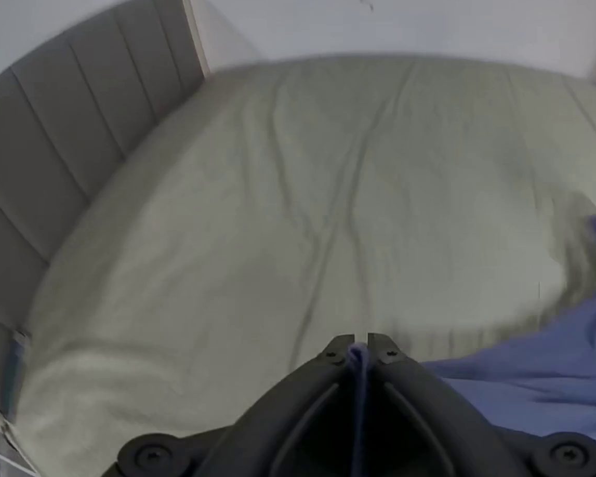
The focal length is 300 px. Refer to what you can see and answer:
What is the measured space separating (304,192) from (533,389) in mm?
377

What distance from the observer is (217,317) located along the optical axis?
13.12 inches

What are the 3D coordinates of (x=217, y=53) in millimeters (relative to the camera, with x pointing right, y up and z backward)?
(-318, 646, -912)

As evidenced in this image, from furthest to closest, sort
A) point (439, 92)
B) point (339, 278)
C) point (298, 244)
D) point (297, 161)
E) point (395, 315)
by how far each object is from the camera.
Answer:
point (439, 92), point (297, 161), point (298, 244), point (339, 278), point (395, 315)

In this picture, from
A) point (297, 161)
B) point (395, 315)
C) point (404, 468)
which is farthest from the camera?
point (297, 161)

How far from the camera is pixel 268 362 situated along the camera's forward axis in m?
0.289

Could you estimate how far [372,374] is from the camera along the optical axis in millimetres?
86

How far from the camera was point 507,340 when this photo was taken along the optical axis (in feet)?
0.768

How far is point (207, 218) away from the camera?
1.433ft

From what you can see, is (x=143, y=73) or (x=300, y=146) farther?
(x=143, y=73)

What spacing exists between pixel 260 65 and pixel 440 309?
89.9cm

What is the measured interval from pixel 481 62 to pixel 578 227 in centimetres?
66.9

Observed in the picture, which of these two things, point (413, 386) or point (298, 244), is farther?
point (298, 244)

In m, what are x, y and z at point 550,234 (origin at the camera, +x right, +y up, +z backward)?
(0.326, -0.001, -0.290)

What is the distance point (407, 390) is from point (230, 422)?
10.01 inches

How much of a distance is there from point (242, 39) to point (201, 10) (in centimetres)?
18.8

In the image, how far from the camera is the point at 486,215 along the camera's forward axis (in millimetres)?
334

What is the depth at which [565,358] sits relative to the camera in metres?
0.192

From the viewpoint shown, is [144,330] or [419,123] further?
[419,123]

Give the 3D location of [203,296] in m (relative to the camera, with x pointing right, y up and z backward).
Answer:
(-0.117, -0.071, -0.354)

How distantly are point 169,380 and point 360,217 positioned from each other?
12.08 inches

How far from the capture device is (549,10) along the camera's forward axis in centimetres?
47.1

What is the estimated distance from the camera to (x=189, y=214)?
45.1 cm
